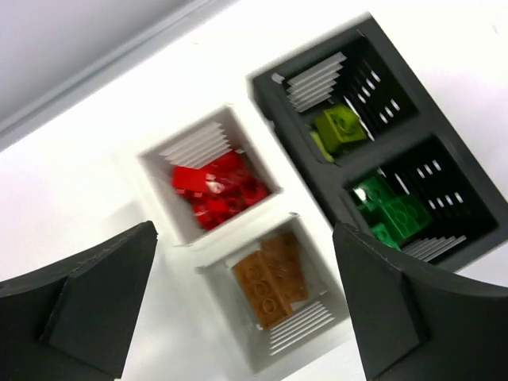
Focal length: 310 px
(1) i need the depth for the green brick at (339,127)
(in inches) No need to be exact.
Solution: 11in, roughly.
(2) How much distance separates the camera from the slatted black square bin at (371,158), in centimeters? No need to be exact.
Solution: 21cm, roughly.
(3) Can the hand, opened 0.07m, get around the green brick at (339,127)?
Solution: yep
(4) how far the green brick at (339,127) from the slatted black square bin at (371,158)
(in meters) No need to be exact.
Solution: Estimated: 0.07m.
